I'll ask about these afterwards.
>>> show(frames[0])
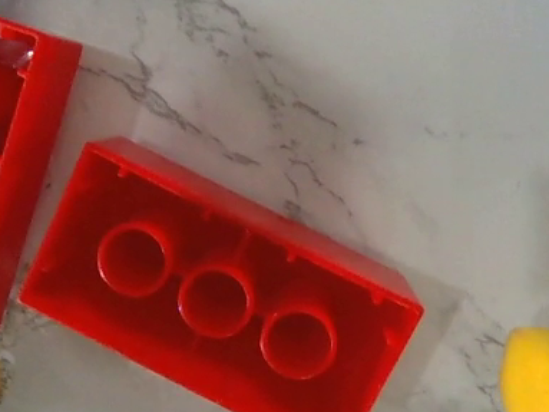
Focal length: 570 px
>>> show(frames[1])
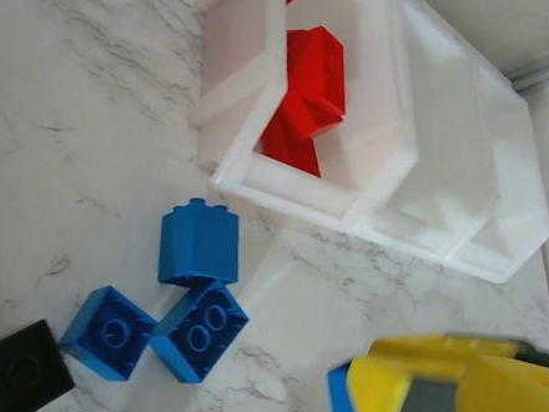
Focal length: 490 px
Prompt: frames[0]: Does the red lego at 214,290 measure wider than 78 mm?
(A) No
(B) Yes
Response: (A)

